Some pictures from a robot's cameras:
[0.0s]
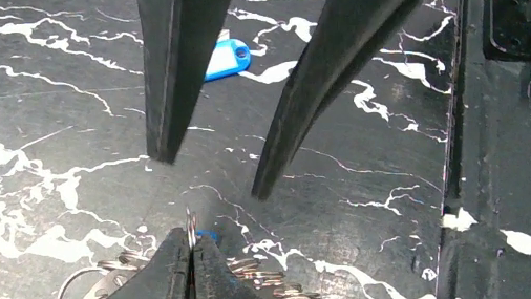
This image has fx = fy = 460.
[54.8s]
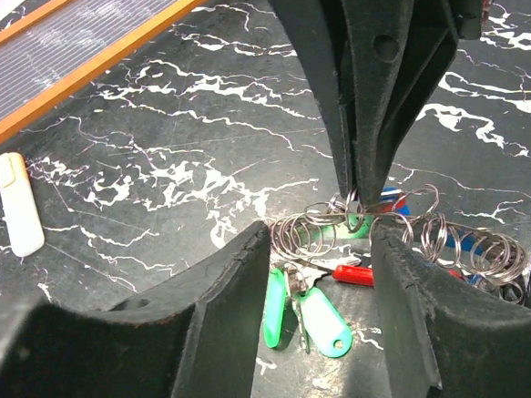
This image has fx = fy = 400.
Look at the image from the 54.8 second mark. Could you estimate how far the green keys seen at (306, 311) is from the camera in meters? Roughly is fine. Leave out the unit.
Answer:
0.25
